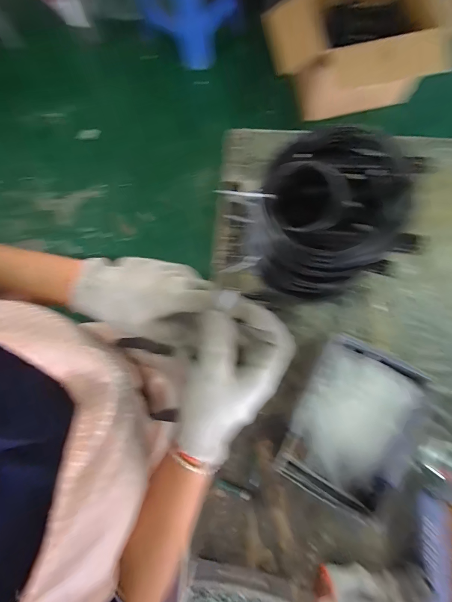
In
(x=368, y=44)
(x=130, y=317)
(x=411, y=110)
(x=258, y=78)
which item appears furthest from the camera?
(x=411, y=110)

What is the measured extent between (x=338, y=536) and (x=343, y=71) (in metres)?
1.483

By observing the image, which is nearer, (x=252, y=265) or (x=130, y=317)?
(x=130, y=317)

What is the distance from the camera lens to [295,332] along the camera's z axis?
586 mm

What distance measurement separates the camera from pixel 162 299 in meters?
0.285

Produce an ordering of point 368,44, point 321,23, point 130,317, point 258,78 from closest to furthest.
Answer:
point 130,317, point 368,44, point 321,23, point 258,78

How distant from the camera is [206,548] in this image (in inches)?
20.84

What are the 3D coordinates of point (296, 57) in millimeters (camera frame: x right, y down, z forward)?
(320, -1101, 1369)

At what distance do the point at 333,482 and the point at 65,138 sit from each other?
1.858 metres

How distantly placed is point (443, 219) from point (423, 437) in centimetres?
42.9

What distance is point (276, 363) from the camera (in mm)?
276

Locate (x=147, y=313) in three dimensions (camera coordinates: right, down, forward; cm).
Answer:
(-7.6, 1.2, 29.3)

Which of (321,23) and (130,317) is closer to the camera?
(130,317)

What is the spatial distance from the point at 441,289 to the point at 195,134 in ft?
5.232

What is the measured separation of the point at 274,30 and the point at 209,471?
165.0cm

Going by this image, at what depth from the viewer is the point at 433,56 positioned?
3.686 ft

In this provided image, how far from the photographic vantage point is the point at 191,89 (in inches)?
64.12

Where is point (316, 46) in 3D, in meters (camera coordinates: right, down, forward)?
(0.402, -1.131, 1.346)

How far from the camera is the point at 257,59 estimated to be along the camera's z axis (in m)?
1.517

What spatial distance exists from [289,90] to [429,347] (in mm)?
1537

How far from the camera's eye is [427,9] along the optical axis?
4.020ft

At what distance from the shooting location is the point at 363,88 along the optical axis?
1.217 meters
